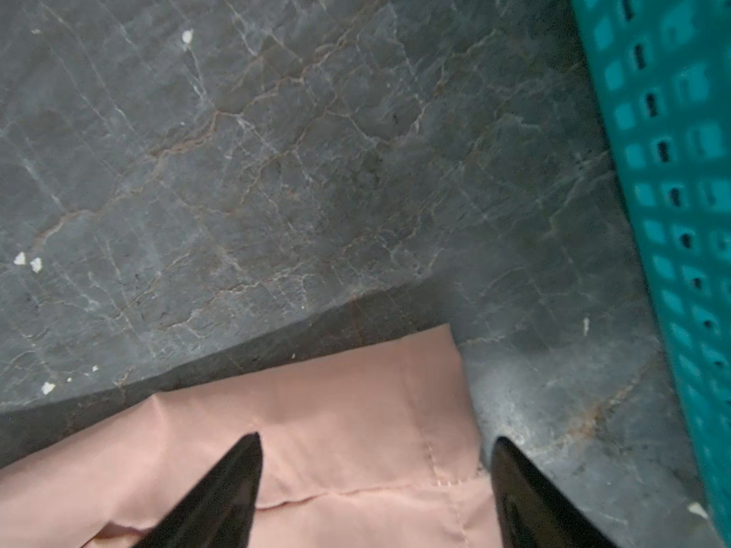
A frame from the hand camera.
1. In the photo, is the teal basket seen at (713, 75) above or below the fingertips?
above
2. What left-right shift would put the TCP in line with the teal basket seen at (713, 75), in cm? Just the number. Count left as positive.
-6.3
